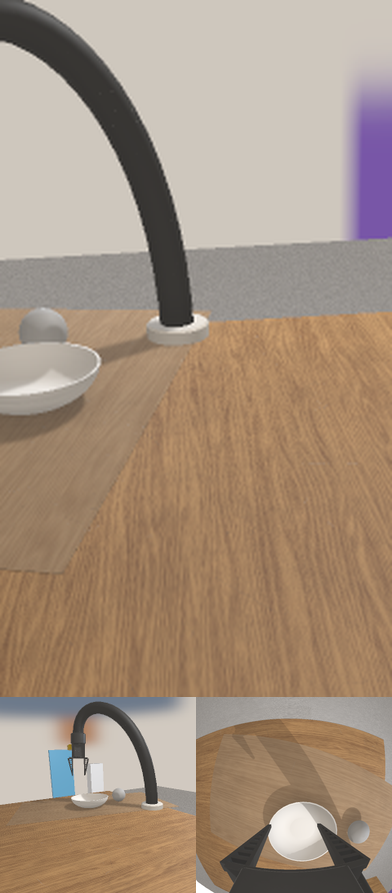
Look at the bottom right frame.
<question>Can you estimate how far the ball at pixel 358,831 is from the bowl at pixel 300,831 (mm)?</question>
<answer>About 158 mm.</answer>
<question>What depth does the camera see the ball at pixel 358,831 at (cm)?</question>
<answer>About 21.2 cm.</answer>
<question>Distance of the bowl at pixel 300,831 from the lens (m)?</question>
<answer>About 0.275 m.</answer>
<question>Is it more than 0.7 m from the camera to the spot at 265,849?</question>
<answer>No.</answer>
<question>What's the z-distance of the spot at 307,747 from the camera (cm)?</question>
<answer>About 24.6 cm.</answer>
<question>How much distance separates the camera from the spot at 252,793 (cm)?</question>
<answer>About 27.1 cm.</answer>
